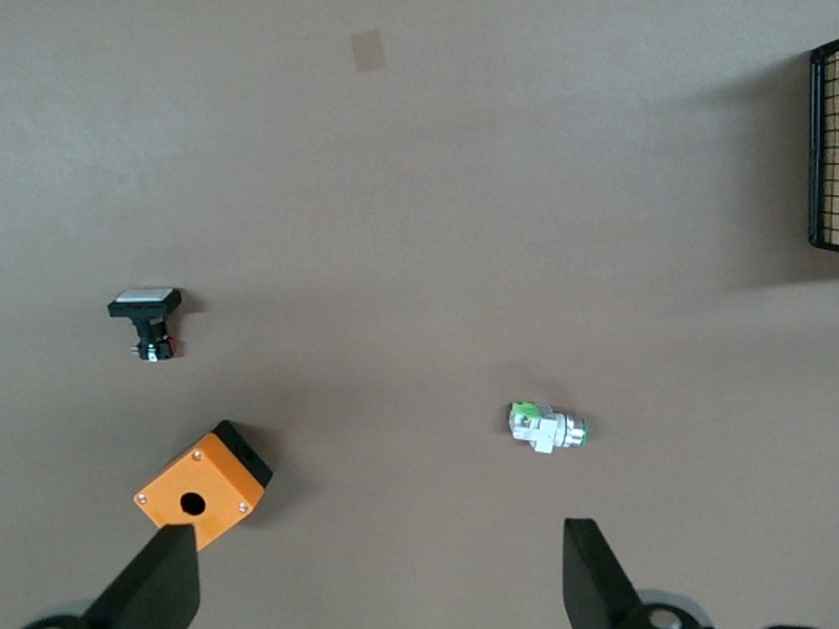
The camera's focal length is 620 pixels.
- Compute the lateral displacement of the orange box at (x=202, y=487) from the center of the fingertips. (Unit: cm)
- 17.3cm left
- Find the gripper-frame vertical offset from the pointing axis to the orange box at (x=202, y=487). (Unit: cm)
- 12.2cm down
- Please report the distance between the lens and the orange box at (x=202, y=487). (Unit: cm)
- 51.1cm
